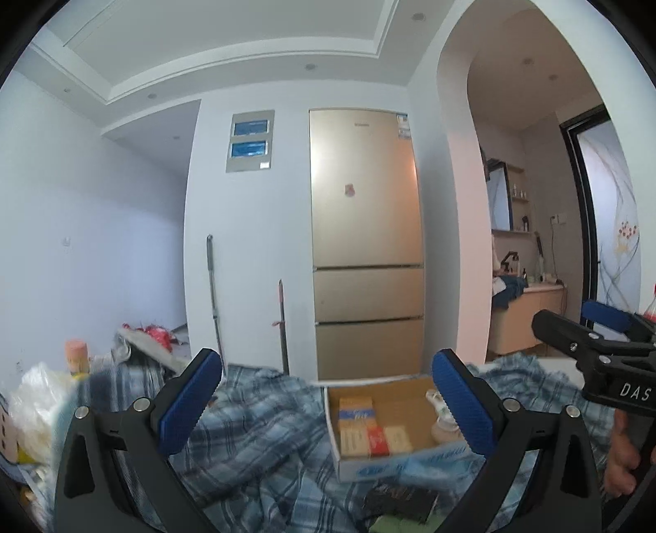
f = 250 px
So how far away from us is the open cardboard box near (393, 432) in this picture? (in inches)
The open cardboard box near (393, 432) sits about 10.8 in away.
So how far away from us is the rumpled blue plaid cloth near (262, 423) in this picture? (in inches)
The rumpled blue plaid cloth near (262, 423) sits about 11.9 in away.
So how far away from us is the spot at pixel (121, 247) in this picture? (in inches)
The spot at pixel (121, 247) sits about 85.9 in away.
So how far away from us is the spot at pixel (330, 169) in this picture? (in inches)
The spot at pixel (330, 169) sits about 44.8 in away.
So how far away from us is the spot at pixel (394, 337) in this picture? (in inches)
The spot at pixel (394, 337) sits about 45.2 in away.
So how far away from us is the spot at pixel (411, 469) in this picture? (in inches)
The spot at pixel (411, 469) sits about 7.2 in away.
